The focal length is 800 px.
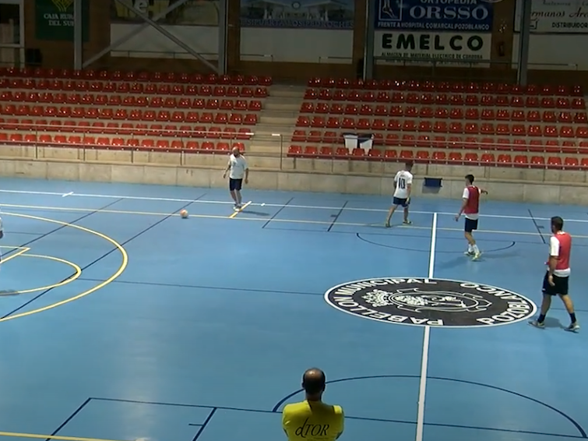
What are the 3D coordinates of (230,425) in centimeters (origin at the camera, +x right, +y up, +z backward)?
(-64, -207, -814)

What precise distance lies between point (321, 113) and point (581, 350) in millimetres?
20961

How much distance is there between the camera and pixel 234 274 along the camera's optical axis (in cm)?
1474

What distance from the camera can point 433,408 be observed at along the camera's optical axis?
8680mm

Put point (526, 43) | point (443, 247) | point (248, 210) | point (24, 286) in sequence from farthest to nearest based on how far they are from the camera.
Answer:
point (526, 43), point (248, 210), point (443, 247), point (24, 286)

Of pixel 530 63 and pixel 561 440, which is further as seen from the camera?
pixel 530 63

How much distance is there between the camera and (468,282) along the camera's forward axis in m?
14.5

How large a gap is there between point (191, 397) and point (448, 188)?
61.4 feet

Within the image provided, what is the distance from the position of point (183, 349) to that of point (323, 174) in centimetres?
1696

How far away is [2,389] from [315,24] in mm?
27965

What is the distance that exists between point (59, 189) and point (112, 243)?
9.15 meters

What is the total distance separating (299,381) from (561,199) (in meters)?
18.5

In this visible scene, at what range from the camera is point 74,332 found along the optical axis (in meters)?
11.1

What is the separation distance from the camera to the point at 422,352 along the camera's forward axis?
34.5 feet

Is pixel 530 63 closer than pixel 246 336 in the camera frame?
No

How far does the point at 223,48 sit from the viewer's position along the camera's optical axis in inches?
1359

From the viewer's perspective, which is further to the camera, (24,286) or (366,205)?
(366,205)

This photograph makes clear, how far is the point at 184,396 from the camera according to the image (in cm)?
885

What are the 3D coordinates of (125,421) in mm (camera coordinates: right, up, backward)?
(-1707, -2036, -8180)

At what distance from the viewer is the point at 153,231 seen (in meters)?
18.8

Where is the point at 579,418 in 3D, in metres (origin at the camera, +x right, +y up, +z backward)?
(3.04, -2.11, -8.50)

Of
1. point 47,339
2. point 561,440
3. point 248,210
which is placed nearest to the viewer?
point 561,440

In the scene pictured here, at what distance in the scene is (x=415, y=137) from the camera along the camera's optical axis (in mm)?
28880
